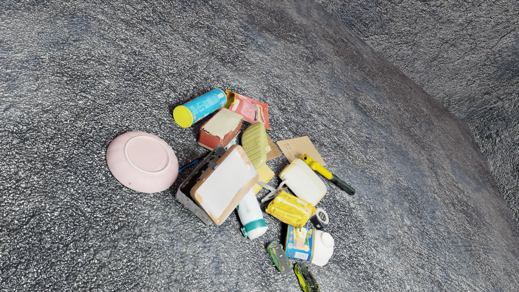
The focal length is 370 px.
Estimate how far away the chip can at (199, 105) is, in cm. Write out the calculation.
Edge pixels: (174, 120), (225, 95)
Real size parallel to the image plane ≈ 18.7 cm
Apparent size = √((225 − 174)² + (120 − 95)²) = 57 px
Depth = focal length × real size / apparent size = 370 × 18.7 / 57 = 121.4 cm
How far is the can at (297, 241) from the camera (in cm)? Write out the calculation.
Edge pixels: (302, 227), (298, 259)
Real size parallel to the image plane ≈ 9.6 cm
Apparent size = √((302 − 298)² + (259 − 227)²) = 32 px
Depth = focal length × real size / apparent size = 370 × 9.6 / 32 = 111.0 cm
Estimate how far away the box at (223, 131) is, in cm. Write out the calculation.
Edge pixels: (203, 147), (237, 113)
Real size parallel to the image plane ≈ 15.4 cm
Apparent size = √((237 − 203)² + (147 − 113)²) = 48 px
Depth = focal length × real size / apparent size = 370 × 15.4 / 48 = 118.7 cm
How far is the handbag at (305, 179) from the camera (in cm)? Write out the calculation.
Edge pixels: (287, 165), (320, 200)
Real size parallel to the image plane ≈ 16.4 cm
Apparent size = √((320 − 287)² + (200 − 165)²) = 48 px
Depth = focal length × real size / apparent size = 370 × 16.4 / 48 = 126.4 cm
